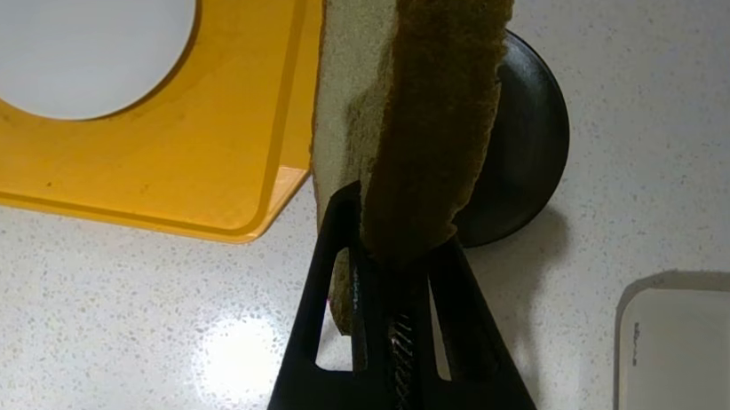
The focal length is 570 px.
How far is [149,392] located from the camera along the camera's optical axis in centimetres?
46.0

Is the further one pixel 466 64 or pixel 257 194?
pixel 257 194

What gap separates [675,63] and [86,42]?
521mm

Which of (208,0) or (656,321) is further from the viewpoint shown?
(208,0)

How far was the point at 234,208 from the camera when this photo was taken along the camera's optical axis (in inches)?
19.12

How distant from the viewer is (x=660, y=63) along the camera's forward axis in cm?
53.6

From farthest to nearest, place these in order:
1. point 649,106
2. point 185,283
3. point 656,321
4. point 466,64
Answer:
point 649,106, point 185,283, point 656,321, point 466,64

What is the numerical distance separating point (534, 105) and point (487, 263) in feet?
0.462

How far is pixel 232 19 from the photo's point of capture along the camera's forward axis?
1.667 ft

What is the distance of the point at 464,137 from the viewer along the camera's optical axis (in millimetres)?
79

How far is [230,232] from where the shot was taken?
48.1cm

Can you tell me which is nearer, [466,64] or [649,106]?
[466,64]

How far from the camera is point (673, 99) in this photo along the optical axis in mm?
532

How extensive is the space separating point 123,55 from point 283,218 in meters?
0.197

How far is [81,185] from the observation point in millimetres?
477

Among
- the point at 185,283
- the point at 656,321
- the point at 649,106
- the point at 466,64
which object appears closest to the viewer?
the point at 466,64

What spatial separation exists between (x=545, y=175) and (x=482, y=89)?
0.439 metres

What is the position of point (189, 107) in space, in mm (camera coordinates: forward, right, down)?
(494, -154, -85)

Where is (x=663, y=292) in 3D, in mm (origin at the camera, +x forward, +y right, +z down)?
(435, 221, 65)

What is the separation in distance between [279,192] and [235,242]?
5.8 centimetres

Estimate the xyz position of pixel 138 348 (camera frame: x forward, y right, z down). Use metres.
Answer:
(0.464, -0.192, 0.121)

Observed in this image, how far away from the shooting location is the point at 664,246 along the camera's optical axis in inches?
20.18

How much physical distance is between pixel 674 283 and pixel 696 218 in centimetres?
6.1
